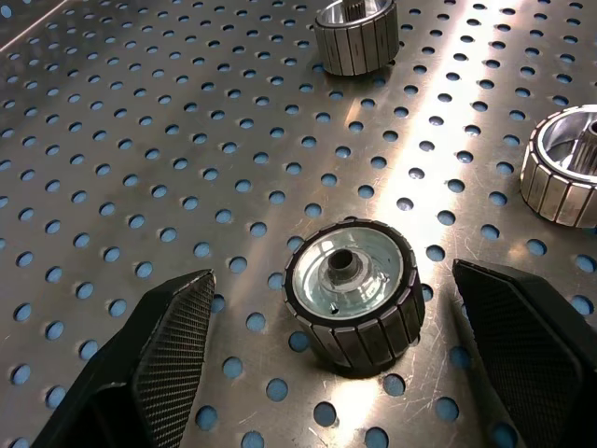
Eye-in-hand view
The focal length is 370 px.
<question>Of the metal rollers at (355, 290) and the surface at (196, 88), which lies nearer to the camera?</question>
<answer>the metal rollers at (355, 290)</answer>
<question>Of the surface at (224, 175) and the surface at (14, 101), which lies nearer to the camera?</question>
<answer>the surface at (224, 175)</answer>
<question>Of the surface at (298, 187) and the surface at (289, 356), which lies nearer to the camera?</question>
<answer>the surface at (289, 356)</answer>
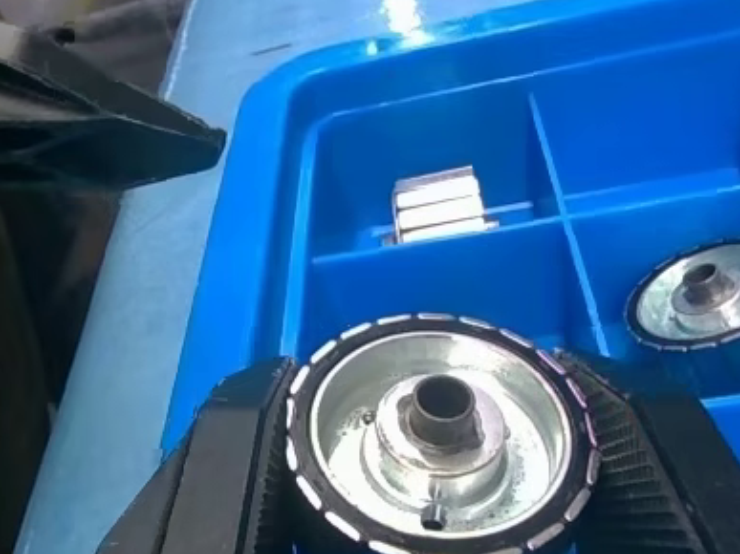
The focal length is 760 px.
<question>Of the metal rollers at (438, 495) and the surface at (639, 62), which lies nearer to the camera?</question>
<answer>the metal rollers at (438, 495)</answer>
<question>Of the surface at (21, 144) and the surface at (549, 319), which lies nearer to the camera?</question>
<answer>the surface at (21, 144)</answer>
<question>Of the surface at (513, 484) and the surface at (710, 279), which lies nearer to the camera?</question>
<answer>the surface at (513, 484)</answer>
